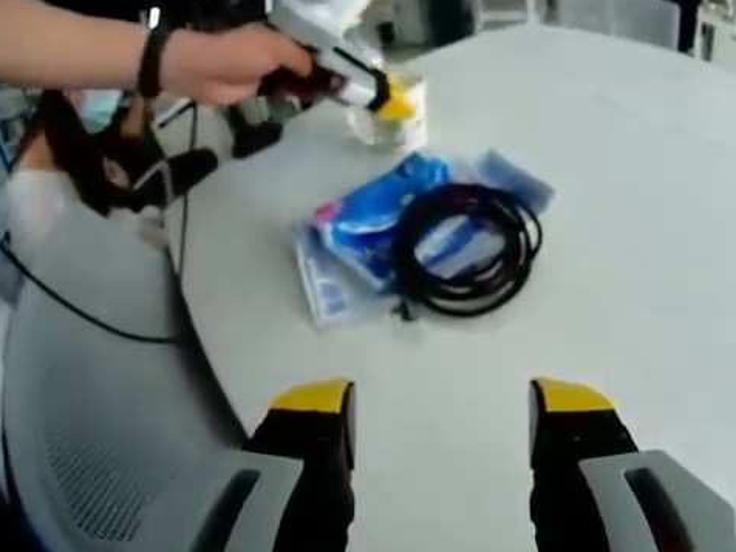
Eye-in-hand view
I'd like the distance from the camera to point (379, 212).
About 28.3 centimetres
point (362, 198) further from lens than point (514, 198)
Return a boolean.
True
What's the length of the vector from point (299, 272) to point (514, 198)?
About 18.9 centimetres
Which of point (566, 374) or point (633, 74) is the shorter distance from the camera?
Point (566, 374)
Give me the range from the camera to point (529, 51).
About 52.4 centimetres
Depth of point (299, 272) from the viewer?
About 28.4 centimetres
